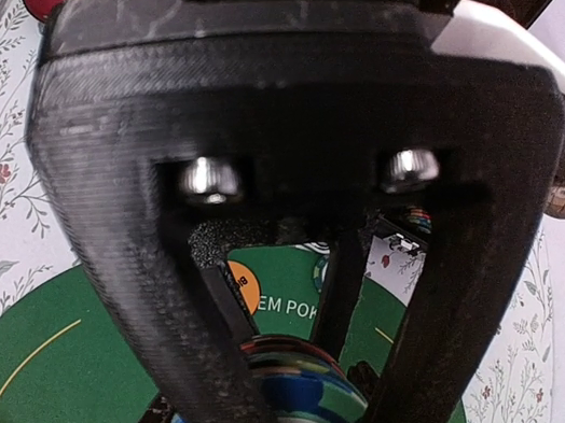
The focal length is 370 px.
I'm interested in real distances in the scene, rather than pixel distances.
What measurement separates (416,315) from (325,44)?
3.7 cm

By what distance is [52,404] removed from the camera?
0.198 meters

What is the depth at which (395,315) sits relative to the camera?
31.2cm

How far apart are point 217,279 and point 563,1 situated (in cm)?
63.6

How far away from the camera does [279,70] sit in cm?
3.3

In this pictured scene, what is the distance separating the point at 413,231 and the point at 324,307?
8.44 inches

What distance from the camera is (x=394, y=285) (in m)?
0.322

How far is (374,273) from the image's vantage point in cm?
31.8

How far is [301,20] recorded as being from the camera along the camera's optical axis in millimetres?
35

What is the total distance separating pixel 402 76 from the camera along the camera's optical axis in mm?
34

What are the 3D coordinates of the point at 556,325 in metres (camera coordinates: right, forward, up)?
(0.381, 0.397, -0.163)

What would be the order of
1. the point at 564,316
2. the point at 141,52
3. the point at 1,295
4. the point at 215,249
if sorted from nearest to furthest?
the point at 141,52
the point at 215,249
the point at 1,295
the point at 564,316

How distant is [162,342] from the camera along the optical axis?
3.8cm

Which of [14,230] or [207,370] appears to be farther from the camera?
[14,230]

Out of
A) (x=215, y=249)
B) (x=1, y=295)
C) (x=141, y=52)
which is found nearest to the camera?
(x=141, y=52)

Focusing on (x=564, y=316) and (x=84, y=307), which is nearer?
(x=84, y=307)

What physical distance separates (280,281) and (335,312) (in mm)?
175

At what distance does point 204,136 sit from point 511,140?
0.118ft

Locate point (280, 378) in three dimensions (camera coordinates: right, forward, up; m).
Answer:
(0.000, 0.068, -0.033)

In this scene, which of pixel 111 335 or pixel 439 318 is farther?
pixel 111 335

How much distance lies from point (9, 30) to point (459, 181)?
1.281ft

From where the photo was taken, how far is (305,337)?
27.8 cm

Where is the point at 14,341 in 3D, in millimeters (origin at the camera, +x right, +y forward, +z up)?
(-187, 200, -95)
